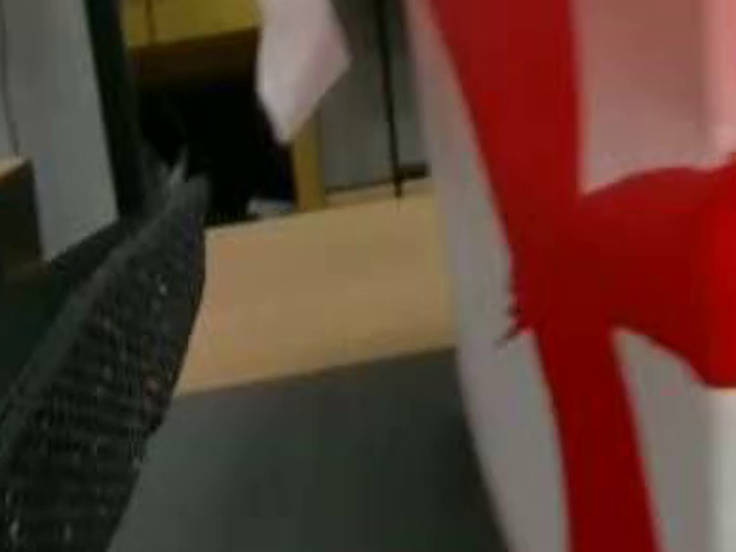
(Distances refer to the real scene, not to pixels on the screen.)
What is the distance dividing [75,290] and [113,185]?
138.9cm

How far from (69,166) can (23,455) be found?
4.012 ft

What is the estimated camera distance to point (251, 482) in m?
0.47

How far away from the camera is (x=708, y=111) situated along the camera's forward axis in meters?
0.15

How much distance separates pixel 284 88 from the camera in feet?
0.77

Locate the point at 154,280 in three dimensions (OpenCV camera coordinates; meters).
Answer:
(-0.023, 0.000, 0.109)

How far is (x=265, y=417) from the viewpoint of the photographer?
52.7 cm

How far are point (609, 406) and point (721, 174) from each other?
0.207 ft

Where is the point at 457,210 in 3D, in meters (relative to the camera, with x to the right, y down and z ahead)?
(0.028, -0.015, 0.285)

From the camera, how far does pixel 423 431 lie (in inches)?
19.02

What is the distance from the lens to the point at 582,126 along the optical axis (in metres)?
0.19

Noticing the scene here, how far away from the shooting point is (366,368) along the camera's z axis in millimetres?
554

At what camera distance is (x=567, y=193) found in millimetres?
201

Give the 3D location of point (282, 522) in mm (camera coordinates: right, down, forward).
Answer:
(-36, 83, 440)

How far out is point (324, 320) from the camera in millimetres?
623

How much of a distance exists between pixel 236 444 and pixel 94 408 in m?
0.42

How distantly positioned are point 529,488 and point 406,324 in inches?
12.81
